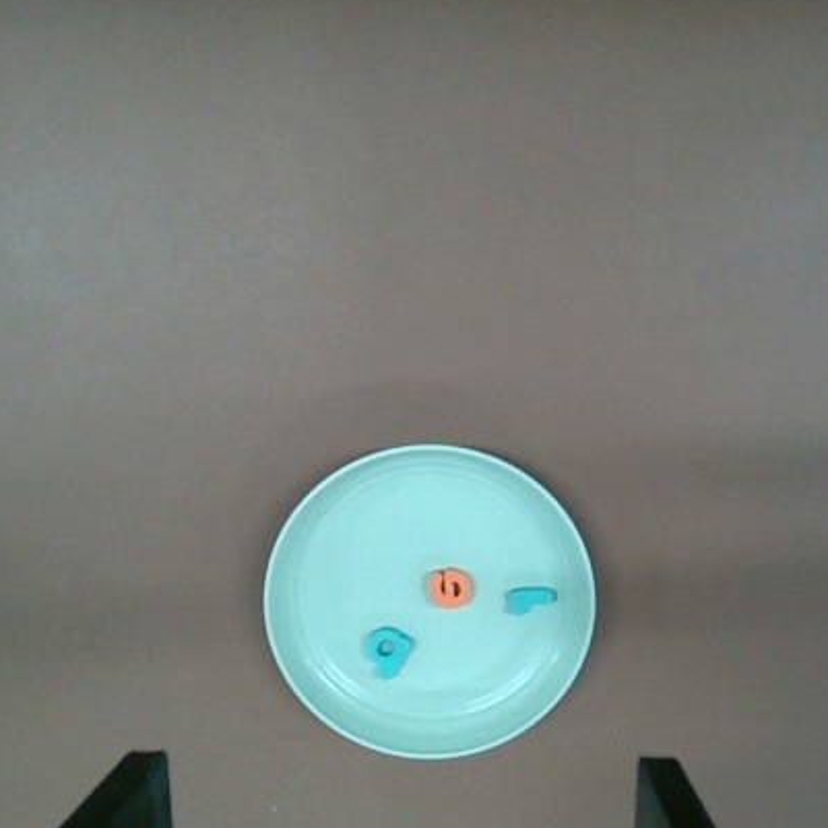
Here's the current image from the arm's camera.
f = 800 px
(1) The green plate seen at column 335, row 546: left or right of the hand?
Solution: My answer: left.
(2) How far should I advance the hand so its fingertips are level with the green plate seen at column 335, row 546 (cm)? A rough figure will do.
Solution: About 33 cm.
